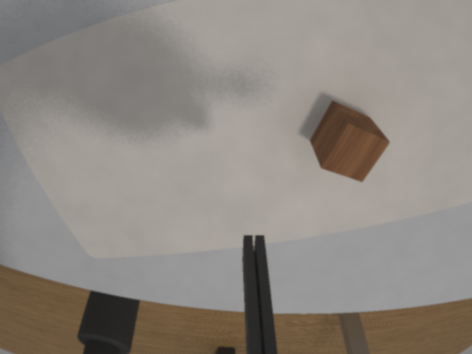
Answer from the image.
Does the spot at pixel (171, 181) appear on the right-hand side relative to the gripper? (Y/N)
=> N
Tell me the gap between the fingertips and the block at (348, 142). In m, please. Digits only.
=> 0.081
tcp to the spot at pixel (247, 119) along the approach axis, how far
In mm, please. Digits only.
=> 87
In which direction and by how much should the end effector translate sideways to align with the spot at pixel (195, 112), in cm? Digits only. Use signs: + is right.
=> -3.0
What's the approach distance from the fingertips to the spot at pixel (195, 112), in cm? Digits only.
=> 8.7
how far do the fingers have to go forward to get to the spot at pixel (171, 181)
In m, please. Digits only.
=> 0.089
